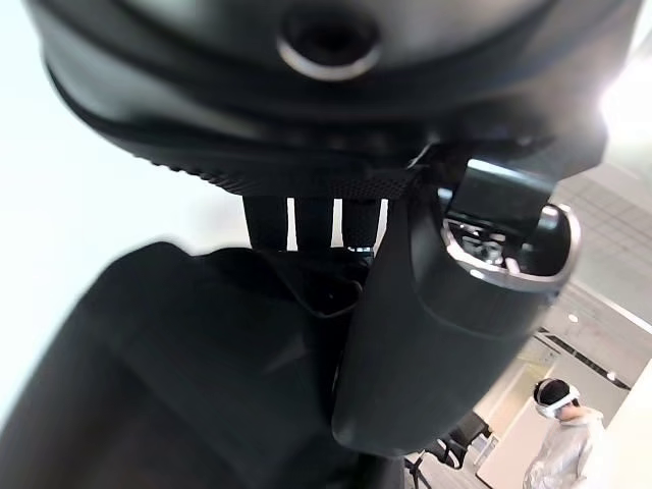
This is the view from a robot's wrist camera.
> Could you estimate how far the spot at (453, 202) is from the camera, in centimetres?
6
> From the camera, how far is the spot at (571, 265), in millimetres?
61
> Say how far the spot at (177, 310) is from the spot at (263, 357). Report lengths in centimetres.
3
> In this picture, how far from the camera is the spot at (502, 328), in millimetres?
64
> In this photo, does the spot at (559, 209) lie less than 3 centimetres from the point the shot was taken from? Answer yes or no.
No.
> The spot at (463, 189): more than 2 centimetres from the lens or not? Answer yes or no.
Yes.
